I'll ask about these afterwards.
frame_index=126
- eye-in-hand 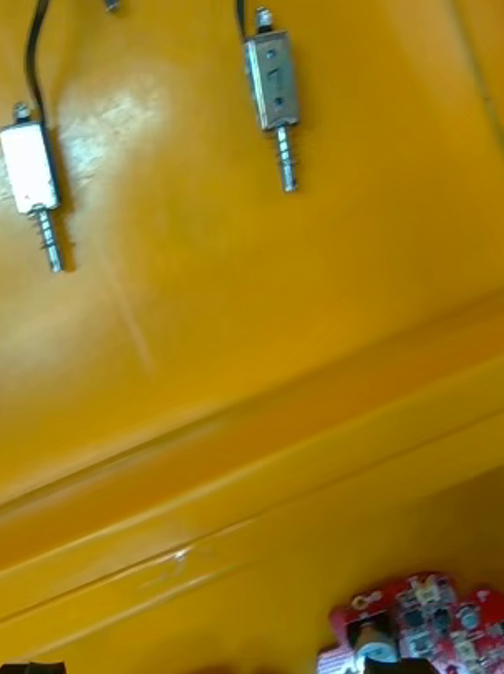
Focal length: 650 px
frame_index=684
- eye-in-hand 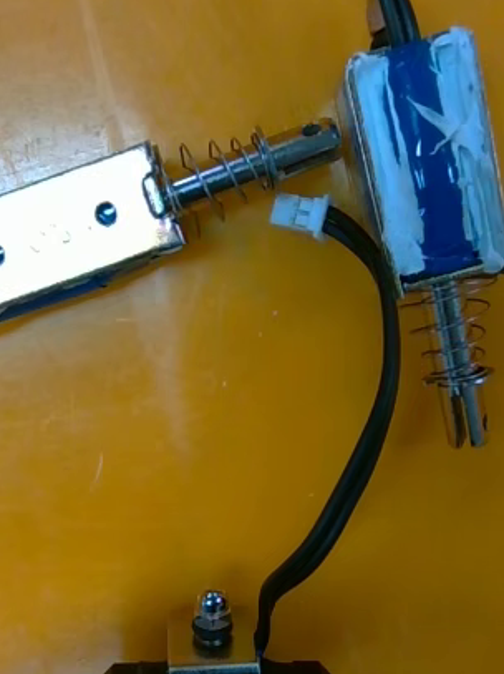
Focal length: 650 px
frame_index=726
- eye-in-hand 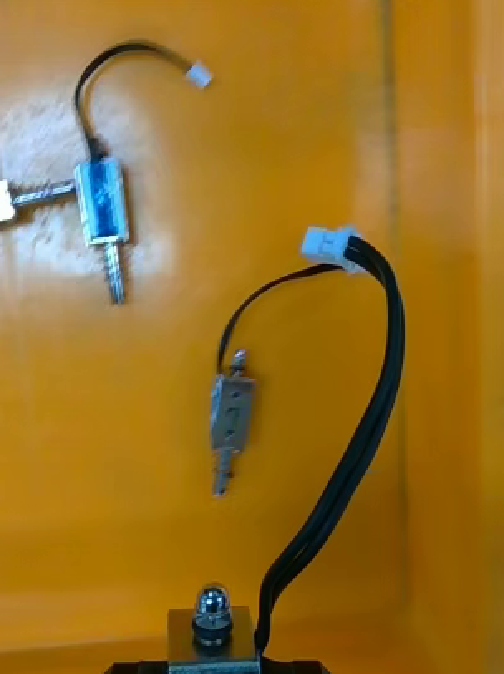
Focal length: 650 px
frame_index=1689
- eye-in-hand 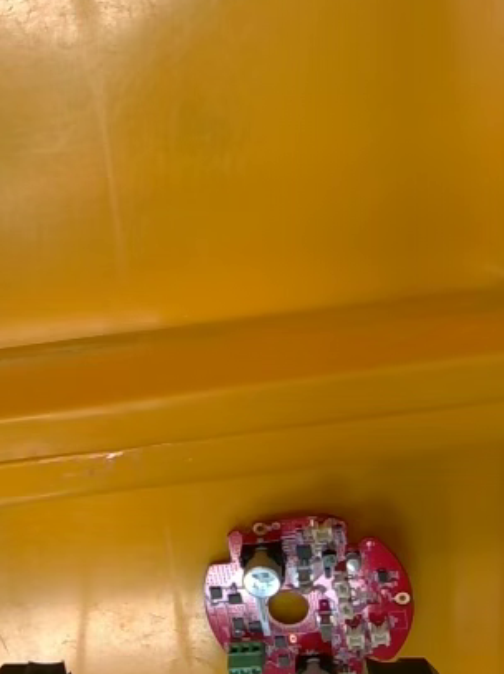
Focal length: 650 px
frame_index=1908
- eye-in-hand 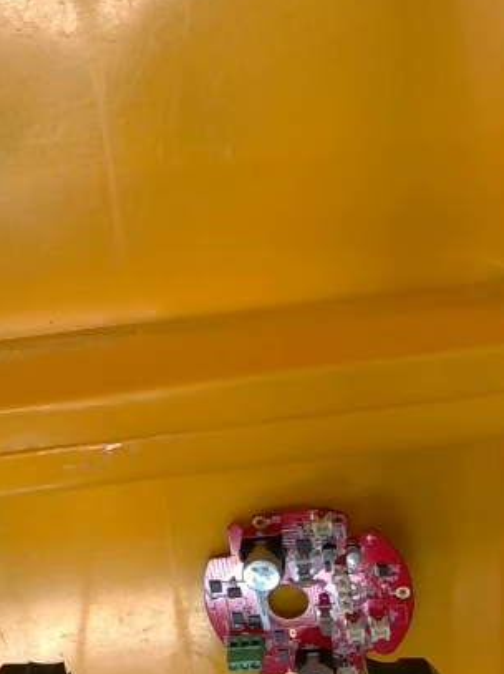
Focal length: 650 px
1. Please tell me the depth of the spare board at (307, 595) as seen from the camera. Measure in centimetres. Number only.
28.1
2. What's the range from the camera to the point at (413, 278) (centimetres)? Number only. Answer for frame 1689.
25.8
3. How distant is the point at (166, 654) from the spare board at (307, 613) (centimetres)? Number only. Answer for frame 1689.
7.0
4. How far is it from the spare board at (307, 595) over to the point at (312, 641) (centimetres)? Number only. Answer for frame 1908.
2.6
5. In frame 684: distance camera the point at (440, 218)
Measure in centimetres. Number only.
8.1
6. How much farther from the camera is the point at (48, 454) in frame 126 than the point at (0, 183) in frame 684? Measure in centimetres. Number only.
15.5
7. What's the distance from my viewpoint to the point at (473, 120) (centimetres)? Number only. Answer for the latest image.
24.3
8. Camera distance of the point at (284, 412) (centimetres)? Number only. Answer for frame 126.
22.7
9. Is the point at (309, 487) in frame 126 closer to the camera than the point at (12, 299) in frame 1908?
yes
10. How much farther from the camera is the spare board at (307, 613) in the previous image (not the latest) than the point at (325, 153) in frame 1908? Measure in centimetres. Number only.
4.3
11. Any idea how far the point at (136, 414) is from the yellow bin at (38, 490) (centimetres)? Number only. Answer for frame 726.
5.2
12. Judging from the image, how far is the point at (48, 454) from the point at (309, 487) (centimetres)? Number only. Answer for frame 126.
11.3
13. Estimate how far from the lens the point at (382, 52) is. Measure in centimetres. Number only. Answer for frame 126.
23.9
